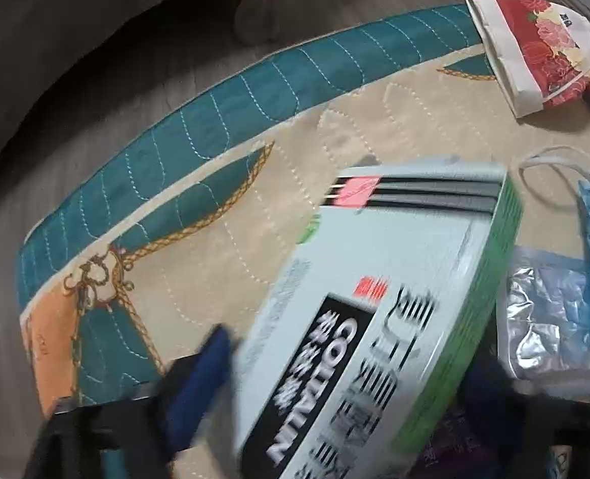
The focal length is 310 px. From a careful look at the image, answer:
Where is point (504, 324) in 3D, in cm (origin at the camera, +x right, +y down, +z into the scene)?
(8.0, 3.3, 9.7)

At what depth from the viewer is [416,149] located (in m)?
0.13

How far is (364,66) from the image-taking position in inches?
5.65

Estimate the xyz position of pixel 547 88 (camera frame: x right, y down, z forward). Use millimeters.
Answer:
(132, -84, 111)

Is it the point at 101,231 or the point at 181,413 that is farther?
the point at 101,231

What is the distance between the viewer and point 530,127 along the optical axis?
12.7cm

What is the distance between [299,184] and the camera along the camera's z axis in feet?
0.45

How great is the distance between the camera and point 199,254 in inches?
5.37

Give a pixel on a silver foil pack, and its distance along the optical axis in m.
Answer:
[547, 315], 0.091 m

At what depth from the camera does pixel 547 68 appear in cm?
11.0

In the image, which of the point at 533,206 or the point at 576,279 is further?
the point at 533,206

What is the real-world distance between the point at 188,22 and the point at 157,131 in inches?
25.49

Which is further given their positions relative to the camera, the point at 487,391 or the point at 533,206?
the point at 533,206

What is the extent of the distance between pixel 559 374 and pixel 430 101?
14.1 cm

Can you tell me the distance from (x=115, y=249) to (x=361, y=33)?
0.18 m

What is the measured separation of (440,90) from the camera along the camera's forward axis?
13.7cm

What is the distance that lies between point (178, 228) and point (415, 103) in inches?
5.14

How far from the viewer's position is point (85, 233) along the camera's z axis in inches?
5.74

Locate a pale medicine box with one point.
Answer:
[366, 340]
